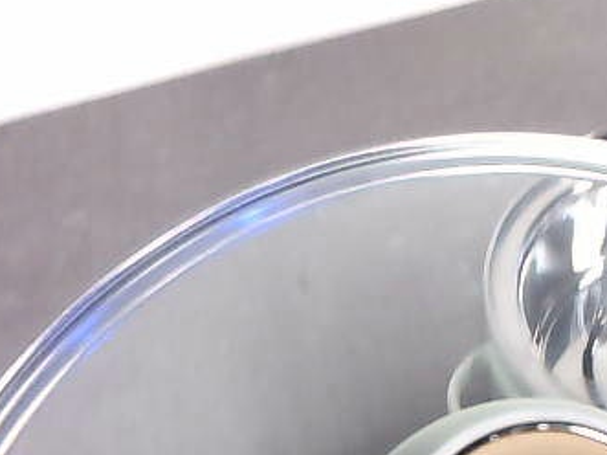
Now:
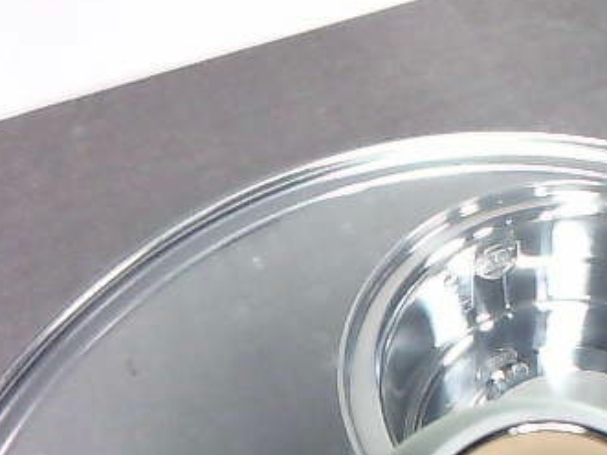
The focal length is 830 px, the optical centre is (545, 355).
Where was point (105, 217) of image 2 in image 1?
[288, 154]
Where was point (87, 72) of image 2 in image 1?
[280, 30]
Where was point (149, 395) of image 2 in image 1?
[317, 302]
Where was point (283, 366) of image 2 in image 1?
[431, 286]
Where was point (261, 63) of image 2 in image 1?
[428, 28]
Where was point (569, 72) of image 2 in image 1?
out of view
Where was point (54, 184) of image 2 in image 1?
[247, 124]
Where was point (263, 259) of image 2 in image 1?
[419, 196]
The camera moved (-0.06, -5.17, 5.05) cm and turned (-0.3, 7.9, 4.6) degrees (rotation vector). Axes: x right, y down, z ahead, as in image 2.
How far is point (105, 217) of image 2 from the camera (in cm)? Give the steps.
Same point in image 1: (288, 154)
Lens distortion: small
Without the rotation = (288, 154) rotated by (0.3, -7.9, -4.6) degrees = (139, 165)
Disparity in y = 165 - 217 = -52 px
Pixels from centre = 165 - 355 = -190 px
Depth = (focal length * move down - pixels from centre * move ahead) / disparity = (830 * (-5.17) - (-190) * 5.05) / (-52) = (-4291.1 - (-959.5)) / (-52) = -3331.6 / (-52) = 64.1 cm
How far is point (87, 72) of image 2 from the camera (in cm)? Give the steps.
Same point in image 1: (280, 30)
Lens distortion: small
Without the rotation = (280, 30) rotated by (0.3, -7.9, -4.6) degrees = (119, 34)
Disparity in y = 34 - 72 = -38 px
Pixels from centre = 34 - 355 = -321 px
Depth = (focal length * move down - pixels from centre * move ahead) / disparity = (830 * (-5.17) - (-321) * 5.05) / (-38) = (-4291.1 - (-1621.05)) / (-38) = -2670.05 / (-38) = 70.3 cm
